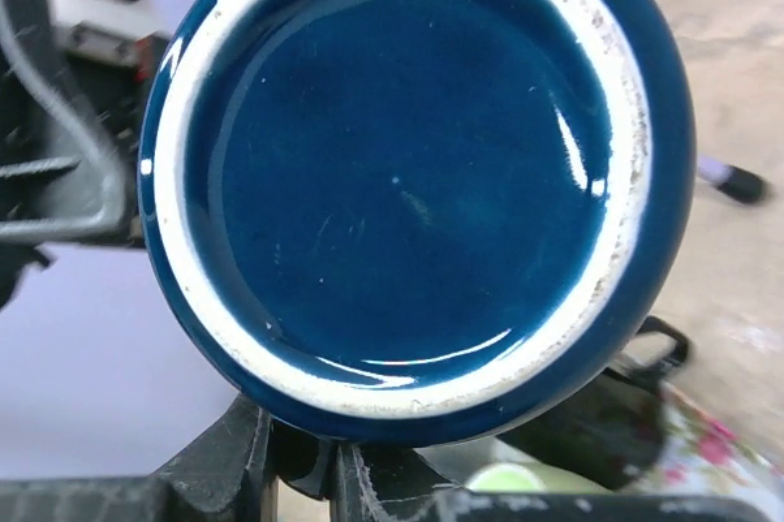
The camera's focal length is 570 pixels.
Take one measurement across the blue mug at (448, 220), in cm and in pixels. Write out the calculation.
Real size: about 8.6 cm
Opposite edges: (143, 220), (685, 220)
Size in the image = 685 - 143 = 542 px
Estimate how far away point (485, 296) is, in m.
0.10
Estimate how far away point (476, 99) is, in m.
0.10
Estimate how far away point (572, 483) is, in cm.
28.9
